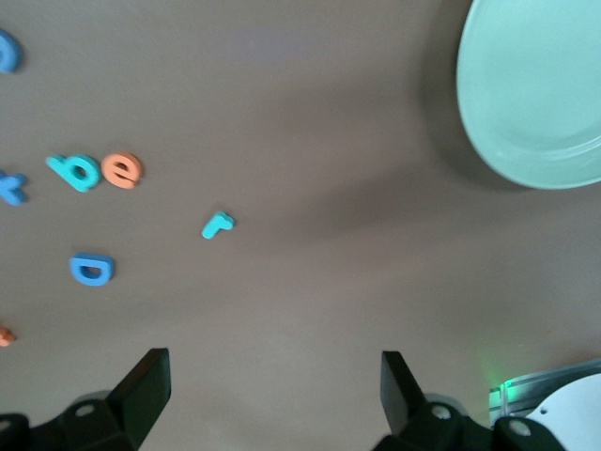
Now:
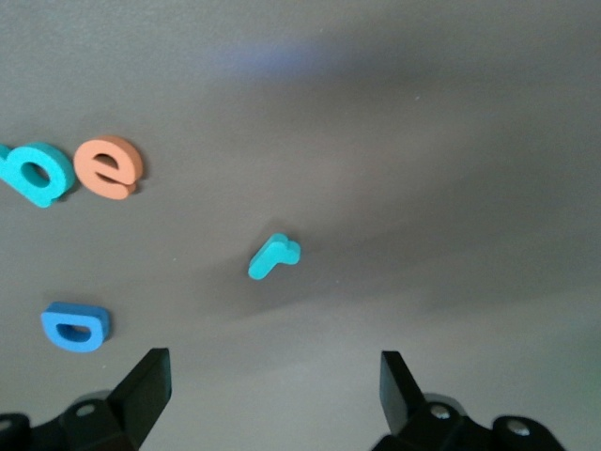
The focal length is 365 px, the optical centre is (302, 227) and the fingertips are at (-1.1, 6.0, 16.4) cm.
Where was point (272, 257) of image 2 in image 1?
[216, 225]
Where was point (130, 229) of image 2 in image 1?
[132, 206]
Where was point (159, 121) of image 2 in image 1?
[152, 146]
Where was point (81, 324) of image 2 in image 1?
[95, 266]
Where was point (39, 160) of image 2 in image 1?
[82, 164]
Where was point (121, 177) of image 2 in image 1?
[129, 176]
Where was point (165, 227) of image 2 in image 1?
[153, 206]
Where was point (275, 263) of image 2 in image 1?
[218, 229]
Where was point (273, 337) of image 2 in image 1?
[218, 277]
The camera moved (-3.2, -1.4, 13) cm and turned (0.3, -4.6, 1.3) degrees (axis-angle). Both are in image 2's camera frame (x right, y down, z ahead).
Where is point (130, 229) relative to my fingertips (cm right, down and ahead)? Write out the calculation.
Same point in image 1: (132, 206)
Lens distortion: small
Without the rotation = (132, 206) rotated by (-0.3, 4.6, -1.3) degrees = (166, 212)
Disparity in x = 166 - 130 = 36 px
Pixels from centre = 166 - 302 = -136 px
Depth = (focal length × move right - pixels from centre × move ahead) / disparity = (365 × (-3.2) - (-136) × 13) / 36 = (-1168 - (-1768)) / 36 = 600 / 36 = 16.7 cm
Right of the camera = (x - centre x) × depth / focal length = (130 - 302) × 16.7 / 365 = -7.9 cm
Down from the camera = (y - centre y) × depth / focal length = (229 - 227) × 16.7 / 365 = 0.1 cm
Offset = (right, down, depth) - fingertips = (-7.9, 0.1, 16.7) - (-1.1, 6.0, 16.4) = (-6.8, -5.9, 0.3) cm
Would closing now pinch that exact spot? no
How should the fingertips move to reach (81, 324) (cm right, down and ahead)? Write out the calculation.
Same point in image 1: (95, 266)
Lens distortion: small
Without the rotation = (95, 266) rotated by (-0.3, 4.6, -1.3) degrees = (133, 270)
Disparity in y = 270 - 324 = -54 px
Pixels from centre = 270 - 227 = 43 px
Depth = (focal length × move down - pixels from centre × move ahead) / disparity = (365 × (-1.4) - 43 × 13) / (-54) = (-511 - 559) / (-54) = -1070 / (-54) = 19.8 cm
Right of the camera ≈ -12.2 cm
Down from the camera ≈ 5.4 cm
Offset = (right, down, depth) - fingertips = (-12.2, 5.4, 19.8) - (-1.1, 6.0, 16.4) = (-11.1, -0.6, 3.4) cm
Would closing now pinch that exact spot? no
